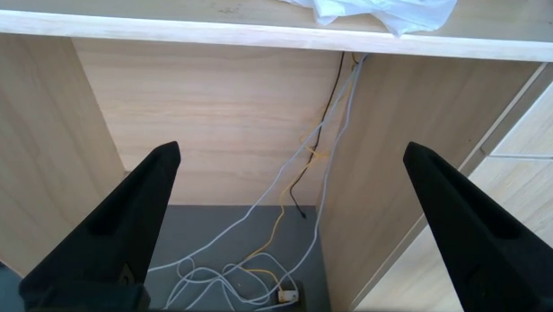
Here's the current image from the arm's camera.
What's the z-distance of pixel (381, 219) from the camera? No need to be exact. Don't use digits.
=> Sixty-five centimetres
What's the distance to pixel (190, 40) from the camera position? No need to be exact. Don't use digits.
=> Twenty-seven centimetres
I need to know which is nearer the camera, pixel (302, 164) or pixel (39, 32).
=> Pixel (39, 32)
